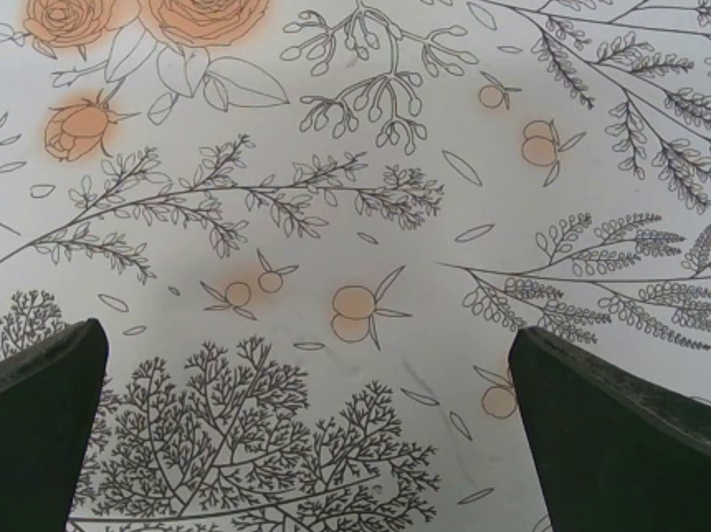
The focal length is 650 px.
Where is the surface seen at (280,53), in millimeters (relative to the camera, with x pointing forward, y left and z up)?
(186, 22, 61)

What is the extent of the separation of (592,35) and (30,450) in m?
0.177

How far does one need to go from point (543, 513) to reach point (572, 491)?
0.046 meters

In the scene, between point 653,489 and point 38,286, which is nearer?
point 653,489

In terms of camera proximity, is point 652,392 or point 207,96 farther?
point 207,96

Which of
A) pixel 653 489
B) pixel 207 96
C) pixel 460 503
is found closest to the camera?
pixel 653 489

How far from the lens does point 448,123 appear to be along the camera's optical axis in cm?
18.2

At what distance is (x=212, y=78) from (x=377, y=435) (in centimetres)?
10.9

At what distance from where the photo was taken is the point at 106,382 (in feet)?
0.537

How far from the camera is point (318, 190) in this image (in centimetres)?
17.7

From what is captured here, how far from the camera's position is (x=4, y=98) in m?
0.181

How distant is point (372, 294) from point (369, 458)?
0.041 meters

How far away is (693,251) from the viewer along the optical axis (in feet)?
0.575

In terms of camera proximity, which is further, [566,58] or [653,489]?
[566,58]

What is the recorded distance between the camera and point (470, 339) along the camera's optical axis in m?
0.168

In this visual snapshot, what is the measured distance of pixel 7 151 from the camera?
6.97 inches

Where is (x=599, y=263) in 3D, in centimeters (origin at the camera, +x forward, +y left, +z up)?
(17.4, -6.3, 0.1)

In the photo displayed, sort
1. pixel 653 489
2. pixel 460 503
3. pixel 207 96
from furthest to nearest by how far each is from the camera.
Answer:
pixel 207 96 > pixel 460 503 > pixel 653 489

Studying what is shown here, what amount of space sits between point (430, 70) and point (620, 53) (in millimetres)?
54

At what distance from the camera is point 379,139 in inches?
7.10

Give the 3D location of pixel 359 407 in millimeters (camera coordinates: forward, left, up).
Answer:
(164, -1, -35)

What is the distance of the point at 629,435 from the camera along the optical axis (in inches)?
3.85

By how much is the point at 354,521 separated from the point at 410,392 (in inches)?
1.33
